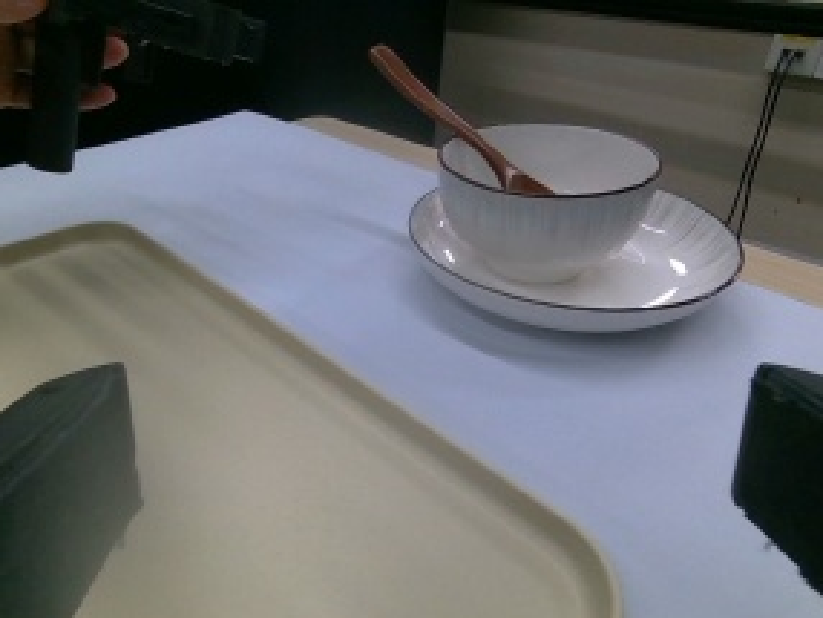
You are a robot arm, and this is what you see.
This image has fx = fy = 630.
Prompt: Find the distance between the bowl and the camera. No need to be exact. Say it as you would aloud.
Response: Three hundred millimetres

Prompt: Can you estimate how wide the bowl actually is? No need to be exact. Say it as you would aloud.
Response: Ninety-nine millimetres

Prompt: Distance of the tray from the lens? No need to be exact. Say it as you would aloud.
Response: Two hundred six millimetres

